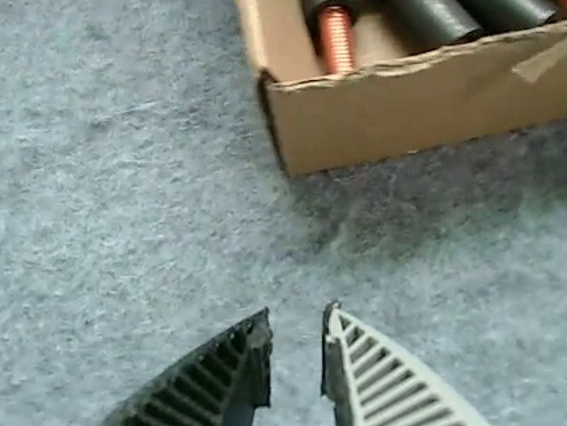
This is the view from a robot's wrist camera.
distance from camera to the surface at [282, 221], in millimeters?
Estimated at 181 millimeters.
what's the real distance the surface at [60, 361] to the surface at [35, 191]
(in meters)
Just about 0.058 meters.
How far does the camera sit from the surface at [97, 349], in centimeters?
Estimated at 17.2 centimeters.
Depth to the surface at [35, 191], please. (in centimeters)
I'd say 19.7 centimeters.
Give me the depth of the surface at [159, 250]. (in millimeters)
It's about 182 millimeters away.
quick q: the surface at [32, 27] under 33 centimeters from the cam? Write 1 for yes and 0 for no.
1
